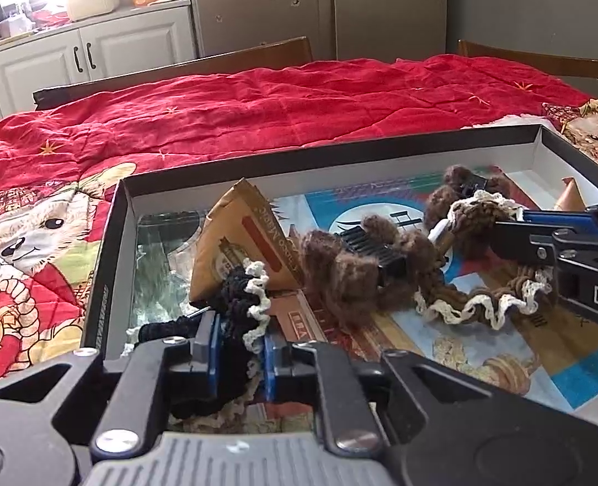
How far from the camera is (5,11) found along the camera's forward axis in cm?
131.4

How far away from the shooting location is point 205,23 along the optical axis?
44.71 inches

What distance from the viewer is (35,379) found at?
72 mm

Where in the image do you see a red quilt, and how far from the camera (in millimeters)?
(222, 121), 373 millimeters

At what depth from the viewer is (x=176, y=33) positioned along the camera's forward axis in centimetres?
142.4

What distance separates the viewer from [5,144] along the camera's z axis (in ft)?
1.189

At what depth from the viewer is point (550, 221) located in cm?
17.0

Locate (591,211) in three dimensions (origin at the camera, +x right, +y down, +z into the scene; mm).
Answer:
(141, -13, 159)

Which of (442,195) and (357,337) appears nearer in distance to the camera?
(357,337)

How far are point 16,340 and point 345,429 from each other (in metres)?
0.188

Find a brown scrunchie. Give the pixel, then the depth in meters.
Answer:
(481,298), 0.170 meters

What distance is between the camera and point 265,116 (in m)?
0.376

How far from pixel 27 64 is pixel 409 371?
181.1 centimetres

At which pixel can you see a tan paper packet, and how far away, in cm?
[238, 237], 18.3 cm

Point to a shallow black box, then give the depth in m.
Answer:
[111, 254], 0.185 m

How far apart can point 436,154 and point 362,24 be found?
120.3 centimetres

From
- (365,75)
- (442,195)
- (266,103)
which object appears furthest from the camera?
(365,75)

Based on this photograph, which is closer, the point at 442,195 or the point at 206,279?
the point at 206,279

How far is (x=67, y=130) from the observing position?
1.235 ft

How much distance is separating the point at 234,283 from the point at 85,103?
398 millimetres

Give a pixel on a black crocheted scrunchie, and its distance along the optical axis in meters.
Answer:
(238, 303), 0.140 meters

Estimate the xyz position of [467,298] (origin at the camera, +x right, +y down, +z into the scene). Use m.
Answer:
(0.078, 0.026, 0.177)
